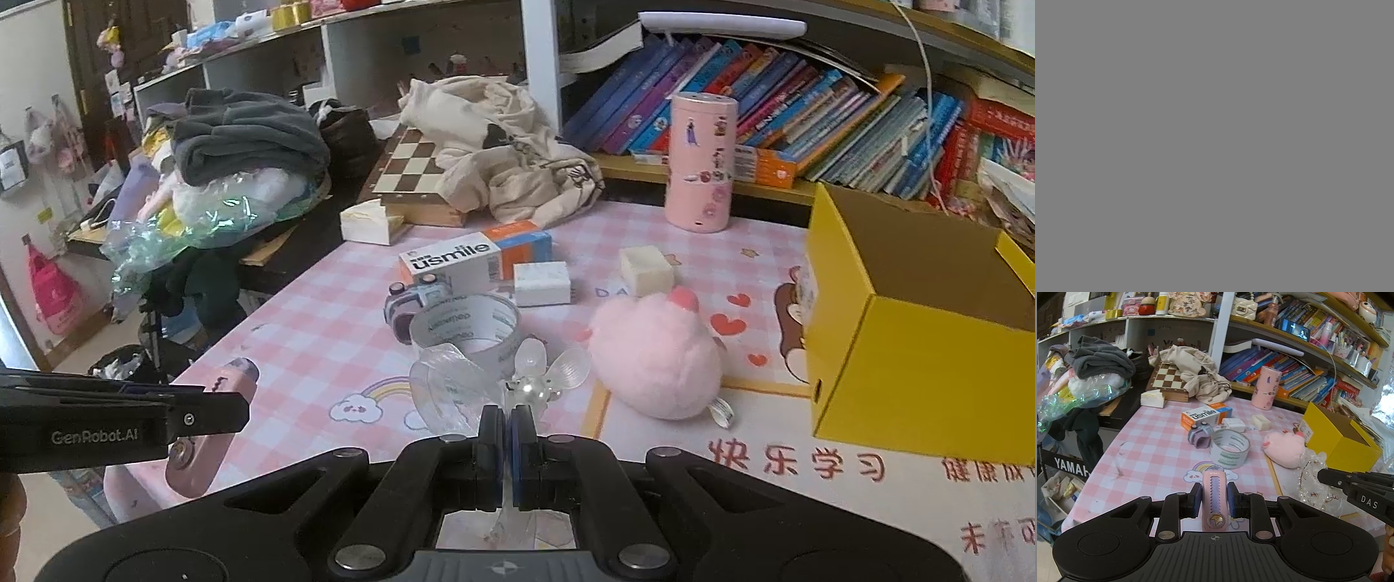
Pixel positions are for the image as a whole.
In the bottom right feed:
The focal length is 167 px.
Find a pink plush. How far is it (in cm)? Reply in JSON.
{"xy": [1284, 448], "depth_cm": 34.1}
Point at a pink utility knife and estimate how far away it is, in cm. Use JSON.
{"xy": [1215, 497], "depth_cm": 13.6}
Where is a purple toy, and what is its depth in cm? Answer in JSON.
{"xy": [1200, 435], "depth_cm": 35.5}
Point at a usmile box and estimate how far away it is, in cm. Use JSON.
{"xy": [1207, 415], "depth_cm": 41.3}
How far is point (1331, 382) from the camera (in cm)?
69.4
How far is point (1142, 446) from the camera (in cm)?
34.2
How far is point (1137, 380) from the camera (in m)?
0.511
